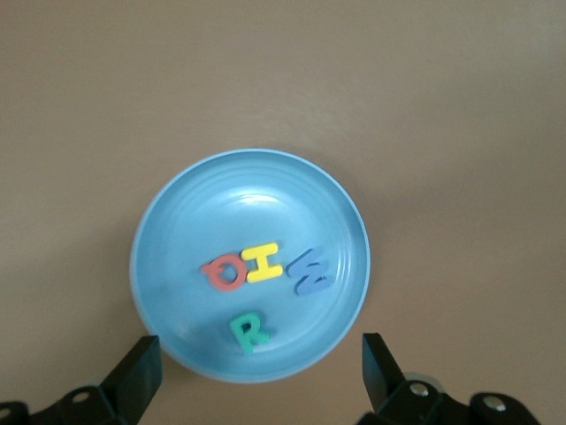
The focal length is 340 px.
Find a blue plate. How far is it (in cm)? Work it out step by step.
Pixel: (248, 199)
Edges: (179, 173), (322, 358)
Span in pixels = sqrt((322 - 179)^2 + (358 - 173)^2) = 234 px
Physical span: about 19.7 cm
Depth = focal length * physical span / span in pixels = 340 * 19.7 / 234 = 28.6 cm
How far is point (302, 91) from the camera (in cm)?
30.1
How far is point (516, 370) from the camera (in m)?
0.360
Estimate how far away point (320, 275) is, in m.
0.311
